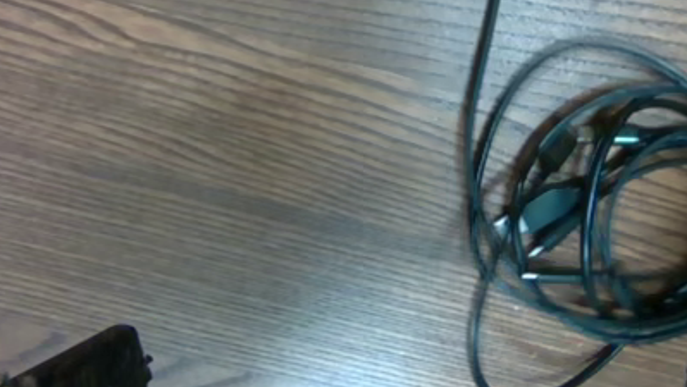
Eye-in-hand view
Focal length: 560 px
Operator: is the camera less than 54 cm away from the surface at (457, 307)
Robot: Yes.
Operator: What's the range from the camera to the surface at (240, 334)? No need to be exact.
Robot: 29 cm.
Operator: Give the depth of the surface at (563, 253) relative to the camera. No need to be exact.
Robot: 27 cm.
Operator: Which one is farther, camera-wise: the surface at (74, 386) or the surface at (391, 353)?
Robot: The surface at (391, 353).
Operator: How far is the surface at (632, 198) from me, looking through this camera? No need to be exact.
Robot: 26 cm.
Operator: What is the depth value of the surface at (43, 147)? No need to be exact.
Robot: 28 cm.
